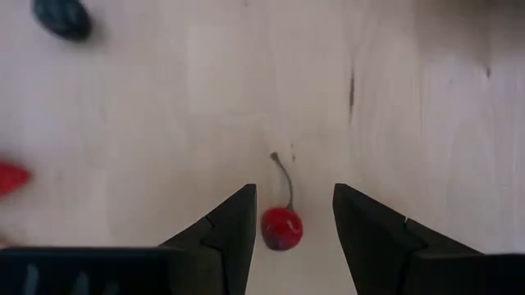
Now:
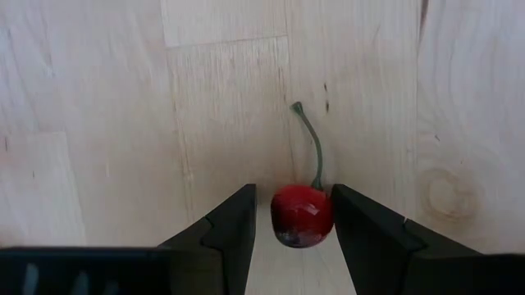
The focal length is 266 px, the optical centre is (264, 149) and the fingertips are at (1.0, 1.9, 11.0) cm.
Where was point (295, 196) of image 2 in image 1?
[276, 215]
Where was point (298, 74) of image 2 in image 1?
[274, 136]
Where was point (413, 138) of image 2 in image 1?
[350, 180]
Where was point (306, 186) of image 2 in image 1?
[283, 208]
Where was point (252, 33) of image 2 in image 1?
[248, 110]
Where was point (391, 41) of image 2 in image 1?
[332, 120]
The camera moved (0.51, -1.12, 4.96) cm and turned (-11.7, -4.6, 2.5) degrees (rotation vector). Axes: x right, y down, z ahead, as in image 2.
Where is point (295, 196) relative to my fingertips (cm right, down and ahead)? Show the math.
Match in image 1: (276, 215)
Lens distortion: small
Without the rotation = (276, 215) rotated by (11.7, 4.6, -2.5) degrees = (299, 159)
Disparity in y = 159 − 196 = -37 px
Pixels from centre = 159 − 149 = 10 px
Depth = (focal length × move down − pixels from centre × move ahead) / disparity = (266 × (-1.12) − 10 × 4.96) / (-37) = (-297.92 − 49.6) / (-37) = -347.52 / (-37) = 9.4 cm
Right of the camera = (x − centre x) × depth / focal length = (295 − 264) × 9.4 / 266 = 1.1 cm
Down from the camera = (y − centre y) × depth / focal length = (196 − 149) × 9.4 / 266 = 1.7 cm
From the fingertips = (right, down, depth) − fingertips = (1.1, 1.7, 9.4) − (1.0, 1.9, 11.0) = (0.1, -0.2, -1.6) cm
Would the fingertips close on that exact spot? yes
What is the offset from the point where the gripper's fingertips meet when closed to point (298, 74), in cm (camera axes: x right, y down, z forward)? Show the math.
Match in image 1: (274, 136)
Lens distortion: small
Without the rotation = (274, 136) rotated by (11.7, 4.6, -2.5) degrees = (294, 79)
Disparity in y = 79 − 74 = 5 px, too small to triangulate
Depth ≈ 9.7 cm
Right of the camera = (x − centre x) × depth / focal length = (298 − 264) × 9.7 / 266 = 1.2 cm
Down from the camera = (y − centre y) × depth / focal length = (74 − 149) × 9.7 / 266 = -2.7 cm
From the fingertips = (right, down, depth) − fingertips = (1.2, -2.7, 9.7) − (1.0, 1.9, 11.0) = (0.2, -4.6, -1.3) cm
Would the fingertips close on that exact spot? no
